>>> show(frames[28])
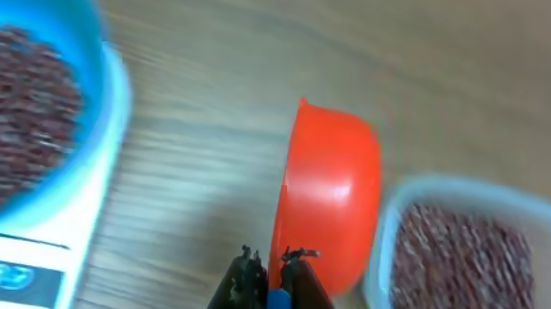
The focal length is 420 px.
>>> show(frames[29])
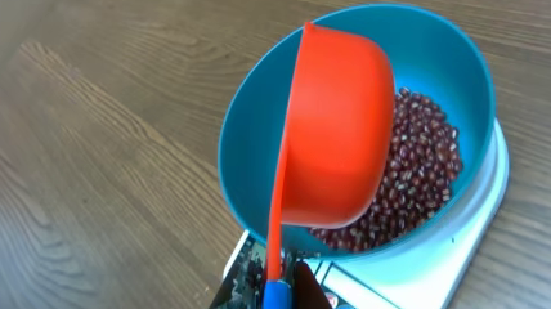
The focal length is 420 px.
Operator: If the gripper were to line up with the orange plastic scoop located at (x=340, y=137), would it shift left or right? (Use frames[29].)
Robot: right
